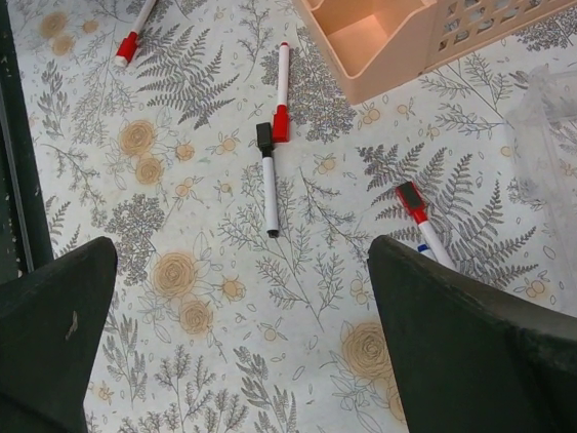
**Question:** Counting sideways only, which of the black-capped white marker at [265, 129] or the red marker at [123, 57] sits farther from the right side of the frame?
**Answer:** the red marker

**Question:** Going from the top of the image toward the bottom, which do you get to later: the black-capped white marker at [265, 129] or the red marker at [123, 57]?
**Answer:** the black-capped white marker

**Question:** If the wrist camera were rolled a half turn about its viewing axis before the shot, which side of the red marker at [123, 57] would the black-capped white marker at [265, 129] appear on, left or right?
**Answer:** left

